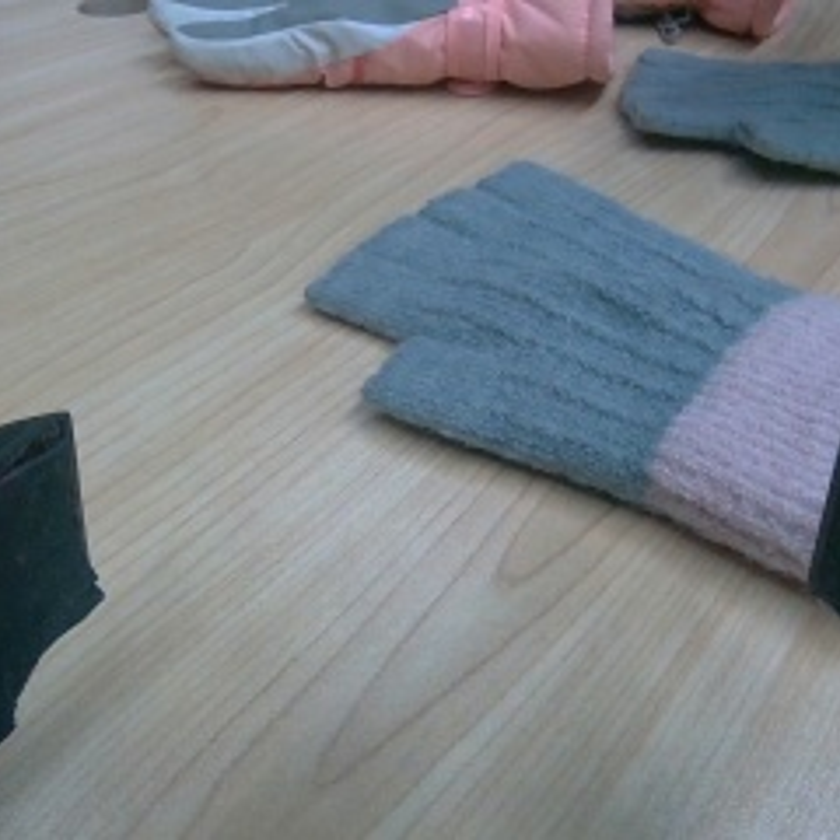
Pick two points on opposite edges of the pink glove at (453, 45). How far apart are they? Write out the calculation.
True span ≈ 17.8 cm
Opposite edges: (173, 45), (610, 45)
Span in pixels = 610 - 173 = 437 px
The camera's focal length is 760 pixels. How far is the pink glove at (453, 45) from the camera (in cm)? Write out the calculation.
Depth = focal length · true span / span in pixels = 760 · 17.8 / 437 = 31.0 cm
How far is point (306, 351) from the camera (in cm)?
19.8
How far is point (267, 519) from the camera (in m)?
0.158
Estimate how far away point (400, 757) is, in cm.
12.3
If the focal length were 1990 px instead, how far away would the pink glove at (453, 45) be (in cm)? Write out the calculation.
Depth = focal length · true span / span in pixels = 1990 · 17.8 / 437 = 81.1 cm
